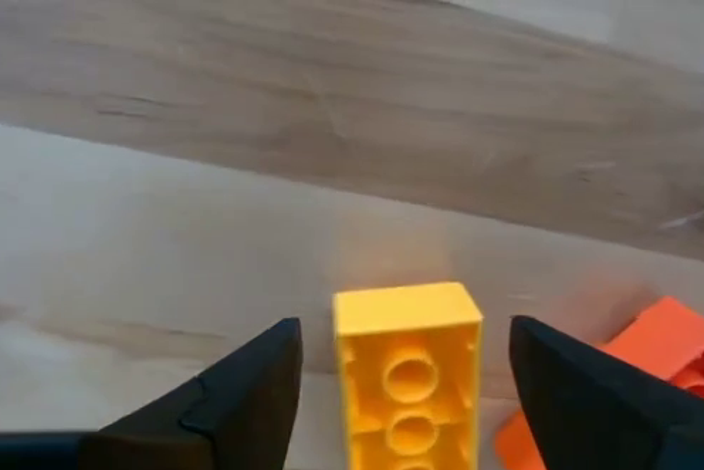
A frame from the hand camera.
the yellow block at (409, 384) distance from viewpoint: 103 millimeters
left-right and up-down from the gripper axis to the yellow block at (409, 384): left: 1 millimeter; down: 7 millimeters
